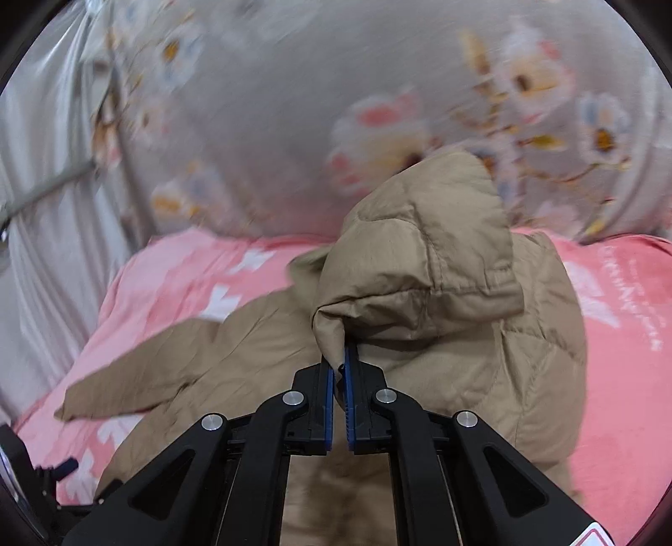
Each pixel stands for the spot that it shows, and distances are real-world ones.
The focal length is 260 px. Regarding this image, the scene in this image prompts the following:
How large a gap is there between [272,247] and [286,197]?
0.142 meters

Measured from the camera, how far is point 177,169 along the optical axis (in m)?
0.517

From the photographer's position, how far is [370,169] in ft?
1.347

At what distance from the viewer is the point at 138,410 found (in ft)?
0.886

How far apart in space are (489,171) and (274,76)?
0.403 m

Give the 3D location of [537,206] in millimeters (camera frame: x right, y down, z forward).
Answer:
(410, -153, 402)

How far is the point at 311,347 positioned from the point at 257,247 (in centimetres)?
38.3

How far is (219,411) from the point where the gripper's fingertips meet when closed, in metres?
0.216

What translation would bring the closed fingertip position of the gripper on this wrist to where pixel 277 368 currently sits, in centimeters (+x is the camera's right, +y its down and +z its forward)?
(-7.4, 6.9, 17.2)

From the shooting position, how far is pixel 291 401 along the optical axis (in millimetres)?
74

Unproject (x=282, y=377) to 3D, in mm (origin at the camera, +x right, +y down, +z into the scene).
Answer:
(-65, 113, 288)

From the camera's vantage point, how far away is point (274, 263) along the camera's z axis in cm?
54.4

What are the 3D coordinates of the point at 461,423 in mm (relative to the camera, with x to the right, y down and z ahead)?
(36, 41, 61)

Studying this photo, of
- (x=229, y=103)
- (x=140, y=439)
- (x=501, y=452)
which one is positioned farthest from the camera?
(x=229, y=103)

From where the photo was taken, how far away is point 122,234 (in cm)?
57.4

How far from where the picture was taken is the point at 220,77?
1.094ft

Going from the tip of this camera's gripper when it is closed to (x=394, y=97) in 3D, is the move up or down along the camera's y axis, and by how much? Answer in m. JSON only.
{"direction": "up", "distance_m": 0.313}

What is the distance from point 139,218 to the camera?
22.88 inches

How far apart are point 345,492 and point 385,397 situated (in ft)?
0.539

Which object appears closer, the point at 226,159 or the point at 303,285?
the point at 303,285

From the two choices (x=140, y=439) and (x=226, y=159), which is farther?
(x=226, y=159)

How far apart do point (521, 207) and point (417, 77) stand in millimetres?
331

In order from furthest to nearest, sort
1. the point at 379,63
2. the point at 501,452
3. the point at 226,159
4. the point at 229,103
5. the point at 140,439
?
the point at 226,159
the point at 229,103
the point at 379,63
the point at 140,439
the point at 501,452

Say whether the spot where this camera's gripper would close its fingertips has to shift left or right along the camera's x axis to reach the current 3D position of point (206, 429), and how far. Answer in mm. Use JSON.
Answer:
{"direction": "left", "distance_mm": 38}

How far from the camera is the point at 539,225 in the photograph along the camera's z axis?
1.385ft

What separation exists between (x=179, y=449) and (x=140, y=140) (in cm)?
74.9
